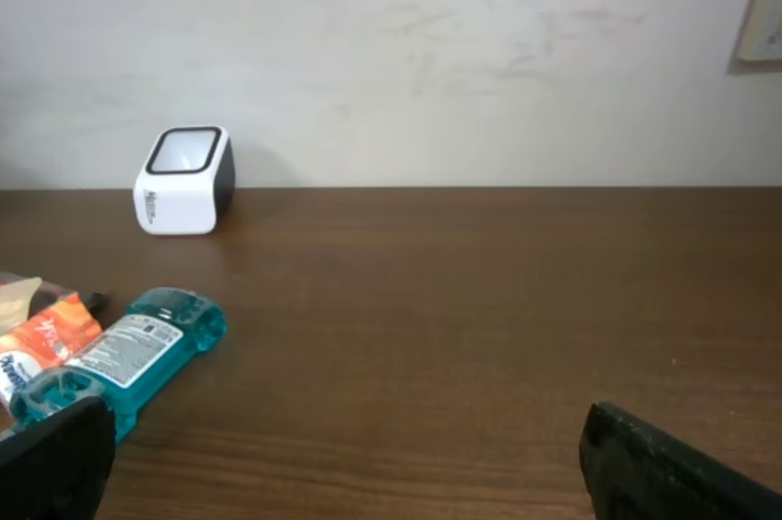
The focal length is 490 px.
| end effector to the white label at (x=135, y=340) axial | 0.20 m. |
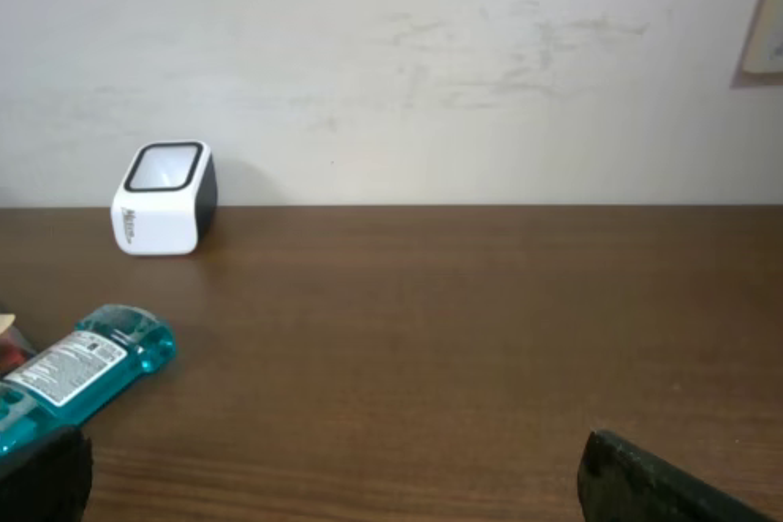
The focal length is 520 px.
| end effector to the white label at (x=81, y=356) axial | 0.21 m. |
